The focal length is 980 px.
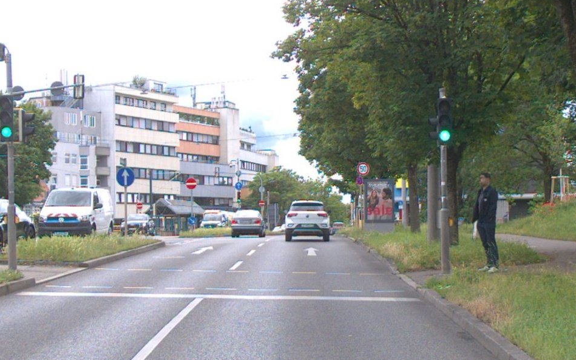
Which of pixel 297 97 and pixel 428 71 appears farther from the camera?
pixel 297 97

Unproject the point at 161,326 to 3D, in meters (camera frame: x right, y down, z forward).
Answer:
(-1.46, 1.61, 11.28)

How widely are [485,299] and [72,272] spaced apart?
31.4ft

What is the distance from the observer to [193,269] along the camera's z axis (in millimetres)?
20898

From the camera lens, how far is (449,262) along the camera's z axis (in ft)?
62.1

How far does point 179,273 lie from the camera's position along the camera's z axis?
785 inches

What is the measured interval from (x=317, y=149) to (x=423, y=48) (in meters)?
29.6

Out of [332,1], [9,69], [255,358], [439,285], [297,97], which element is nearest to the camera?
[255,358]

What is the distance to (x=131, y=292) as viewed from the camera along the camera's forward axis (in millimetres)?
15493

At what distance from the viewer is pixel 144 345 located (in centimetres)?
982

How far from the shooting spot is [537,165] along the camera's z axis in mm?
49232

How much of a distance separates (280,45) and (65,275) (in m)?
8.29

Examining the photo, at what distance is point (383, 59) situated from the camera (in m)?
25.2

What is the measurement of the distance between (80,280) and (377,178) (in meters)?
40.0

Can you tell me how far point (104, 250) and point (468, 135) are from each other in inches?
360

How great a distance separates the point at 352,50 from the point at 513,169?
27863 millimetres

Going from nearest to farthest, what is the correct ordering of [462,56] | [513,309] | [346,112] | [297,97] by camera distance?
[513,309] → [462,56] → [346,112] → [297,97]

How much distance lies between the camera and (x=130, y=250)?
84.3ft

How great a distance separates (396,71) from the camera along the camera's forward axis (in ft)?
76.3

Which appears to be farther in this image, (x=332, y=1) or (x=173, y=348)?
(x=332, y=1)

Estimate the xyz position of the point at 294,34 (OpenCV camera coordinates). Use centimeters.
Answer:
(16, -336, 2371)

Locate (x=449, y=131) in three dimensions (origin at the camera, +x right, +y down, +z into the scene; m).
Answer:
(3.75, -1.07, 22.75)

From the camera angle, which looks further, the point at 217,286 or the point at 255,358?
the point at 217,286
